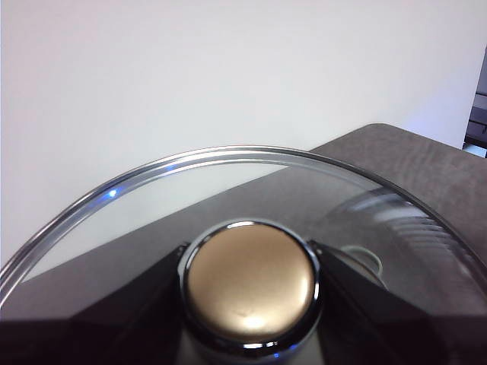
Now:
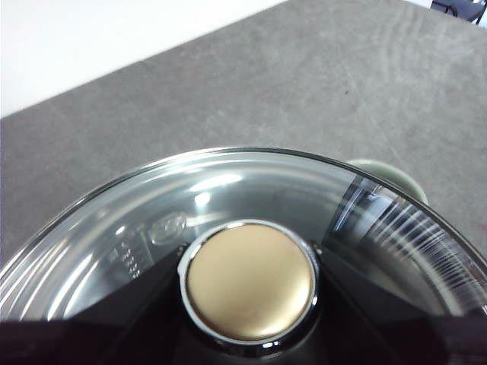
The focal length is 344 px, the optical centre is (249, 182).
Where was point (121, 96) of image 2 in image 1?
[227, 205]
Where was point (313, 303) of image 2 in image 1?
moved
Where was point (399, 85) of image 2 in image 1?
hidden
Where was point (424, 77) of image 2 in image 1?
[428, 195]
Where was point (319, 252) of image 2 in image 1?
on the gripper
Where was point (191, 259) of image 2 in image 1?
moved
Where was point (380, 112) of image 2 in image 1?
hidden
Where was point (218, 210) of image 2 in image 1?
hidden
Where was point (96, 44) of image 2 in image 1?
[215, 175]
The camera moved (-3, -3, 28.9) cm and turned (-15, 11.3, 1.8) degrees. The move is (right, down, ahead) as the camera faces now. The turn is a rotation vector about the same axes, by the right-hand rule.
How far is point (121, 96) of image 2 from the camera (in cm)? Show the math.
Match in image 1: (227, 205)
Lens distortion: small
Without the rotation = (227, 205) rotated by (15, -11.3, -1.8) degrees = (155, 115)
Shift in x = 155 - 121 = 34 px
Pixels from centre = 155 - 249 = -94 px
Depth = (focal length × move right - pixels from centre × move ahead) / shift = (344 × (-3) - (-94) × 28.9) / 34 = (-1032 - (-2716.6)) / 34 = 1684.6 / 34 = 49.5 cm
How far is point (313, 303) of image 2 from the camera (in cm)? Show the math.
Match in image 1: it moved, so can't triangulate
Estimated depth ≈ 9.6 cm
